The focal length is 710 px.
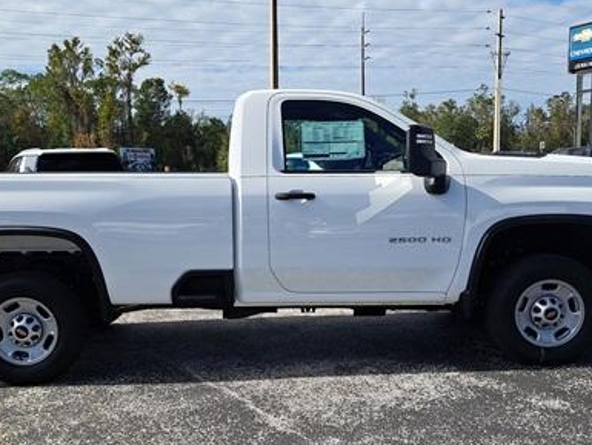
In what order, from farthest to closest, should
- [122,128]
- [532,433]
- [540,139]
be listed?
[540,139] → [122,128] → [532,433]

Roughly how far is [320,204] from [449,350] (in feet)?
5.96

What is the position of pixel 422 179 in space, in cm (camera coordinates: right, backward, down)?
(87, -504, -30)

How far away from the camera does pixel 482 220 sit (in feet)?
16.7

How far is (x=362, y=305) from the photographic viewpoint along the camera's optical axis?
16.8 feet

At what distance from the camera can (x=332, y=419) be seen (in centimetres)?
426

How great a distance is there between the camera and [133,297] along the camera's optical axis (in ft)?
16.0

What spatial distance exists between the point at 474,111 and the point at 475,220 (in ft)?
226

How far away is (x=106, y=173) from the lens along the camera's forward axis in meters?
4.85

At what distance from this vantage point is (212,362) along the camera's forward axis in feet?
18.0

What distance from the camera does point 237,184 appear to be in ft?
16.2

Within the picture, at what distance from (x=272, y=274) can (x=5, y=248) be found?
74.2 inches

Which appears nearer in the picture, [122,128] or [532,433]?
[532,433]

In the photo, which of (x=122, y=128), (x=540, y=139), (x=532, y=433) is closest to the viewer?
(x=532, y=433)

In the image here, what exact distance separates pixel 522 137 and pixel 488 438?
69.6 metres

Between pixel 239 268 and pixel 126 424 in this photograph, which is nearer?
pixel 126 424

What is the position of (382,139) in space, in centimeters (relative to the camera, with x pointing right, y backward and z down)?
(61, -519, -59)

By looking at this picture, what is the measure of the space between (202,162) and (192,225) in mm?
51526

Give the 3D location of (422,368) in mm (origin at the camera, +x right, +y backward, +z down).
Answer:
(937, -5308, 1090)

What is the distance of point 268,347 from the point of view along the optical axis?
5955 mm

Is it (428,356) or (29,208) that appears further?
(428,356)

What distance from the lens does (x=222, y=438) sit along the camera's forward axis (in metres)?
3.97

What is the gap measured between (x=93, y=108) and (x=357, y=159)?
5111 cm
